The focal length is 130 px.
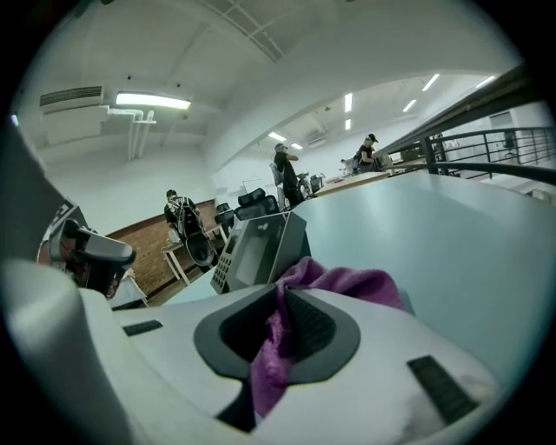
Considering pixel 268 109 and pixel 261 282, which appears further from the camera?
pixel 268 109

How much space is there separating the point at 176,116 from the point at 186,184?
158.2cm

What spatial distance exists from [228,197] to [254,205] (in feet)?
8.497

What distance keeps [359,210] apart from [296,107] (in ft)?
8.153

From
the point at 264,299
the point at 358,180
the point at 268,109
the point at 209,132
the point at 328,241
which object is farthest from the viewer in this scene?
the point at 209,132

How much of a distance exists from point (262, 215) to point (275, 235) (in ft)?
4.584

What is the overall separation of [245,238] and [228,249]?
0.049 metres

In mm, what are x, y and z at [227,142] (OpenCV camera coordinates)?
(-1272, -1889, 2810)

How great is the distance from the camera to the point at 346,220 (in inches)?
13.57

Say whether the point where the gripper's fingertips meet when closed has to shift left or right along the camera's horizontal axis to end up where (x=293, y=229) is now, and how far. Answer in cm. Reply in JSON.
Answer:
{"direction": "right", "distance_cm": 2.2}

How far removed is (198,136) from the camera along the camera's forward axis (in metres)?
2.921

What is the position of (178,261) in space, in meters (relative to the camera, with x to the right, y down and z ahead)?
(-2.238, 0.934, 2.416)

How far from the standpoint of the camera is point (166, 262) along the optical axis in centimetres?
219.4

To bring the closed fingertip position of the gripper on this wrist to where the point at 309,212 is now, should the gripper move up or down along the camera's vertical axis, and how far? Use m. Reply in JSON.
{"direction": "up", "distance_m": 0.084}

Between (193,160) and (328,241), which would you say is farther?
(193,160)

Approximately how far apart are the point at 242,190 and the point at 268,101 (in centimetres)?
285.6

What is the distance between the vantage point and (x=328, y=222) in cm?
38.2

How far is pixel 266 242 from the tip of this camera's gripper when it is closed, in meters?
0.049

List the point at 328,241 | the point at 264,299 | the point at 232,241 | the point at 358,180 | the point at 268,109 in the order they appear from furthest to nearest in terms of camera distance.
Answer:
the point at 268,109 → the point at 358,180 → the point at 328,241 → the point at 232,241 → the point at 264,299

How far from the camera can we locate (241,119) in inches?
95.33

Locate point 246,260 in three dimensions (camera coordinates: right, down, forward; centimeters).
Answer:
(-4.2, 5.3, 16.1)

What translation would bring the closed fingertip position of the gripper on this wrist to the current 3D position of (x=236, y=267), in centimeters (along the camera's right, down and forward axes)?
(-5.2, 1.3, 6.4)

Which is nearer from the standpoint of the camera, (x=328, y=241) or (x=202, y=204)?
(x=328, y=241)

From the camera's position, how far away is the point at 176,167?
8.652 ft

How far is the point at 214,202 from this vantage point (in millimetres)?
3498

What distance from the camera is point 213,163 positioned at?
10.725ft

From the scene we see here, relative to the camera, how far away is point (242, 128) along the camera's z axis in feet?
8.172
